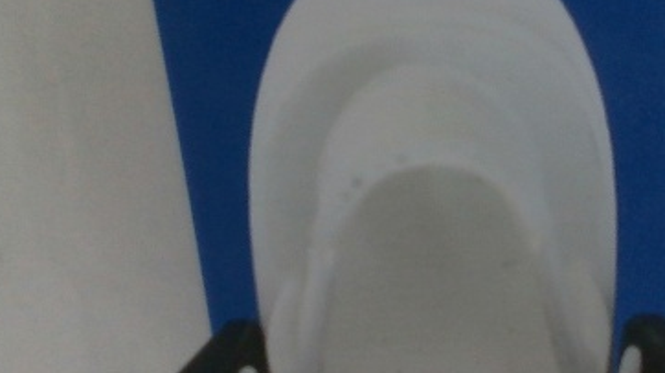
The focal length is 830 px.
### How far back from the lens is the point at (614, 17)?
14.2 cm, roughly.

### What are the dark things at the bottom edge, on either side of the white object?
Probably the gripper's fingers

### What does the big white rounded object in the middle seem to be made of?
It seems to be made of smooth plastic or rubber.

### For this image, determine the depth of the point at (337, 164).
Close to 9.9 cm.

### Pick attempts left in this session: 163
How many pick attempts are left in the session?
163 pick attempts

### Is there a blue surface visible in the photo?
Yes, there is.

